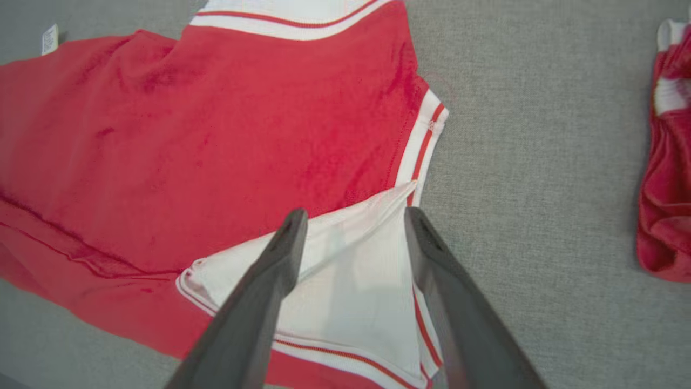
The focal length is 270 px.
point (418, 354) or point (189, 324) nearer camera:
Point (418, 354).
Distance (the white sleeve at (345, 281), point (294, 117)):
10.7 cm.
spatial distance point (620, 178) to point (627, 36):
9.2 cm.
Euclidean distance point (189, 324) to point (418, 354):
14.4 cm.
viewer distance to point (369, 247):
15.3 cm.
